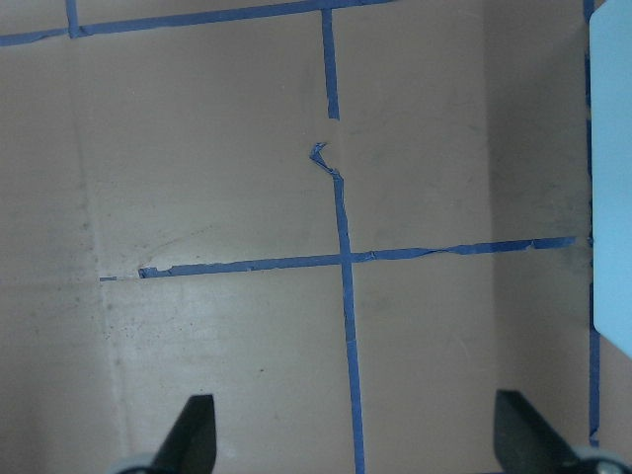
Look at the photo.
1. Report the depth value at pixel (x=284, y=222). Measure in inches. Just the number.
17.7
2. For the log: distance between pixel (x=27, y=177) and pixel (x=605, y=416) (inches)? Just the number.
24.8
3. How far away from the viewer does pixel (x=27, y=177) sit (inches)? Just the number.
18.0
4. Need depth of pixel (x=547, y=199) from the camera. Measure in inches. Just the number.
17.1
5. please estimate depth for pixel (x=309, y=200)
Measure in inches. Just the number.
17.5
